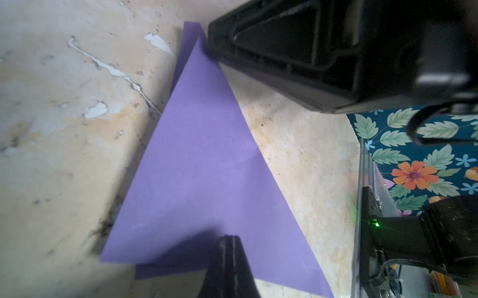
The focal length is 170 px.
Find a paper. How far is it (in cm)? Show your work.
Position in the image: (202, 167)
Edges: (110, 233), (263, 157)
Size in pixels = √((263 − 110)² + (233 − 157)²) = 171 px
Real size ≈ 10.9 cm
Depth = focal length × real size / size in pixels = 170 × 10.9 / 171 = 10.8 cm
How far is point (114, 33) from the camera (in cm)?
9.3
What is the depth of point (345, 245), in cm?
21.4
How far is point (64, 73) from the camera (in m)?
0.074
